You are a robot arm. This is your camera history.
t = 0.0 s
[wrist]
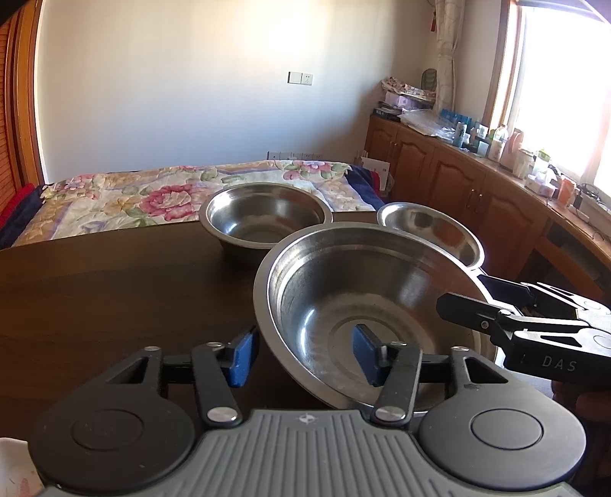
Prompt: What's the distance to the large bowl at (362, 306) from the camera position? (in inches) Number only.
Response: 8.5

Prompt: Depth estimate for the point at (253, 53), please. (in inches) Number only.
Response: 58.4

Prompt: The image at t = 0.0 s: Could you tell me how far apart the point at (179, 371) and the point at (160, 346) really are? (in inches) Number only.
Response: 5.2

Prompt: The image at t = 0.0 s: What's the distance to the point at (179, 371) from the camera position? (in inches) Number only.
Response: 3.3

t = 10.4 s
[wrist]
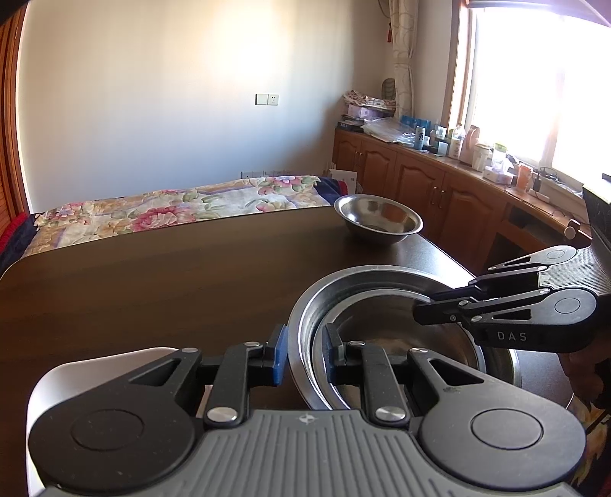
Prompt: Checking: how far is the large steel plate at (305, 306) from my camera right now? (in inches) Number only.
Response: 7.6

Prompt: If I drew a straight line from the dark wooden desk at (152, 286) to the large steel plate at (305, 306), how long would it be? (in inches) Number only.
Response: 7.7

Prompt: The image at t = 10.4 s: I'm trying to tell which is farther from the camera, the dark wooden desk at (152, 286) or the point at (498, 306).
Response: dark wooden desk at (152, 286)

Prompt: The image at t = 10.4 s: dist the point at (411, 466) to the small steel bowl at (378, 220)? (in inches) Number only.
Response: 17.4

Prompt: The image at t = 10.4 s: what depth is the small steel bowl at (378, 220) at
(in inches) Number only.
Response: 18.1

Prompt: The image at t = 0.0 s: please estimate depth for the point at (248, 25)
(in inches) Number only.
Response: 52.7

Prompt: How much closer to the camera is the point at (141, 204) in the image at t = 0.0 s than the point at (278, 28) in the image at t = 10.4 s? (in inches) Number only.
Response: 26.4

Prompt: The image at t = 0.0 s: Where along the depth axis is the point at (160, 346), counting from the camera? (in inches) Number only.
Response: 7.5

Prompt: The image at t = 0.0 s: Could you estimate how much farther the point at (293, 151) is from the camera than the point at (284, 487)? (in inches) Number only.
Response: 78.3

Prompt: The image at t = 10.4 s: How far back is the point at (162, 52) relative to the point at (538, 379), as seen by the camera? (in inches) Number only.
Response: 44.2

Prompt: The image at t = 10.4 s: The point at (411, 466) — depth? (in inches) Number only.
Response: 1.7

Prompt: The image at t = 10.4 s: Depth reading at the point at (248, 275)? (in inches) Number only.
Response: 12.8

